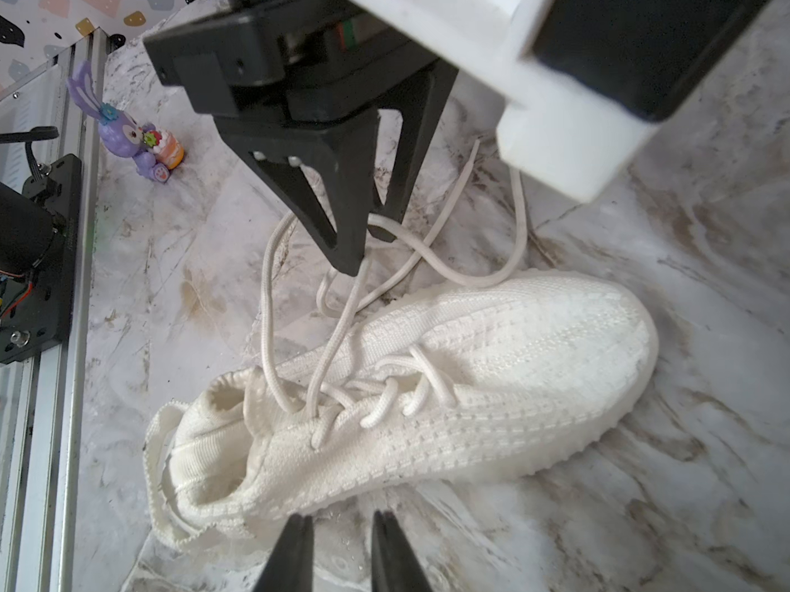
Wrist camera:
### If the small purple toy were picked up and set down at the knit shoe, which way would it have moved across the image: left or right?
right

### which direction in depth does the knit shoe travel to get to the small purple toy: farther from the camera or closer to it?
farther

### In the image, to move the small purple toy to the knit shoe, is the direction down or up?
down

